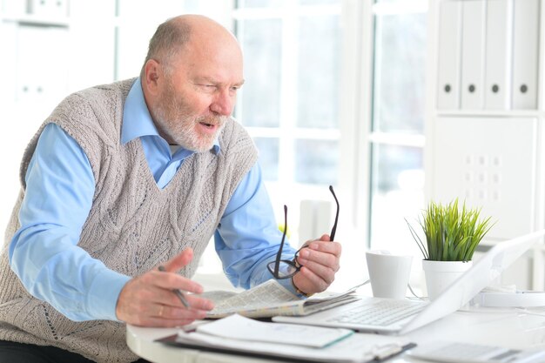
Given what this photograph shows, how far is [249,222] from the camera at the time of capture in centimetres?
217

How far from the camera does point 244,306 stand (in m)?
1.56

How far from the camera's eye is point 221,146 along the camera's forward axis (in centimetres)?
215

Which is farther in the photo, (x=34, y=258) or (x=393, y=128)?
(x=393, y=128)

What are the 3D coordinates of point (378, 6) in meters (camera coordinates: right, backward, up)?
(0.46, -3.79, 0.76)

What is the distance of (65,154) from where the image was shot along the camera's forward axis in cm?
188

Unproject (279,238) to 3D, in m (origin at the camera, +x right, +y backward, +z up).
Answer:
(0.02, -2.21, -0.15)

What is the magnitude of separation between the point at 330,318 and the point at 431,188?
1806 mm

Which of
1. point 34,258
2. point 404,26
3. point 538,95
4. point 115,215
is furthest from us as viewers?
point 404,26

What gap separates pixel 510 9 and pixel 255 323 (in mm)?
2016

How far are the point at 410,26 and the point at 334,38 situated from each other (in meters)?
0.38

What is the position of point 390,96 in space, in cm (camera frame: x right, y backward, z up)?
(52, -383, 37)

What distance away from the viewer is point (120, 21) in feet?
15.2

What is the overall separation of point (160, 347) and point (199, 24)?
36.7 inches

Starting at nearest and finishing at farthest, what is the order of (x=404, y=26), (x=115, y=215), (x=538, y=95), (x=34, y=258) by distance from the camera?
(x=34, y=258) → (x=115, y=215) → (x=538, y=95) → (x=404, y=26)

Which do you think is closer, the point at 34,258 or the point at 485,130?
the point at 34,258

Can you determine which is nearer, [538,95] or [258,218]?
[258,218]

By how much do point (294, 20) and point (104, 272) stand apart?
2699 mm

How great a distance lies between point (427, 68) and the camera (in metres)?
3.24

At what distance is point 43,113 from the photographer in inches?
166

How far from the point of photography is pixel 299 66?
4.10 meters

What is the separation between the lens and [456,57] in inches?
125

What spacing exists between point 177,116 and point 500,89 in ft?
4.88
